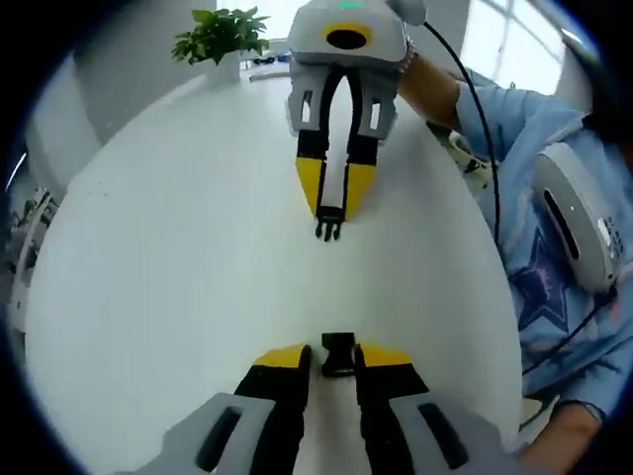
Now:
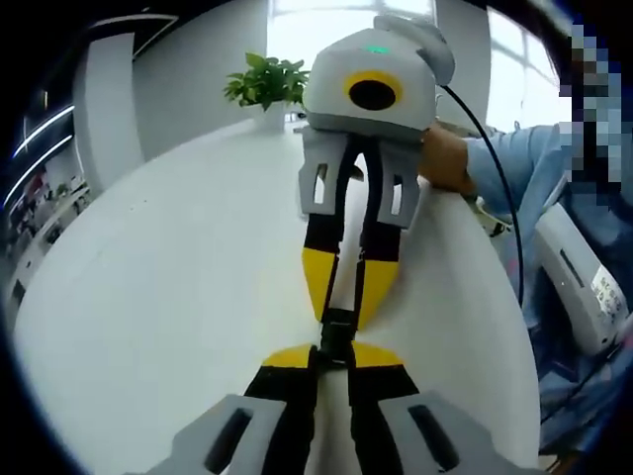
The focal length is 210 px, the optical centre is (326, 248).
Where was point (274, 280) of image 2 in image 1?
[258, 259]
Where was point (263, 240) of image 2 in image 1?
[237, 213]
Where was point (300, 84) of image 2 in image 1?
[254, 31]
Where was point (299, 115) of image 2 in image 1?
[255, 61]
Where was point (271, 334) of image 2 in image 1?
[269, 322]
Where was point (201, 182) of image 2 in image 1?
[158, 156]
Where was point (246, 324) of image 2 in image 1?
[241, 315]
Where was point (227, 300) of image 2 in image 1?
[215, 292]
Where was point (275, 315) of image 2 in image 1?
[268, 299]
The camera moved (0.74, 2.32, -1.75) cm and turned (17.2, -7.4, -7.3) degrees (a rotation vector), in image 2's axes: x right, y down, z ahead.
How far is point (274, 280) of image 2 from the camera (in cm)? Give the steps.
Same point in image 1: (258, 259)
Lens distortion: small
With the camera's turn undone = (258, 259) rotated by (-17.2, 7.4, 7.3) degrees = (279, 316)
Shift in y = 316 - 280 = 36 px
Pixels from centre = 316 - 248 = 68 px
Depth = (focal length * move down - pixels from centre * move ahead) / shift = (210 * 2.32 - 68 * (-1.75)) / 36 = (487.2 - (-119)) / 36 = 606.2 / 36 = 16.8 cm
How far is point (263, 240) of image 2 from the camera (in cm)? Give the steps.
Same point in image 1: (237, 213)
Lens distortion: too large to triangulate
Depth by eye ~ 21.1 cm
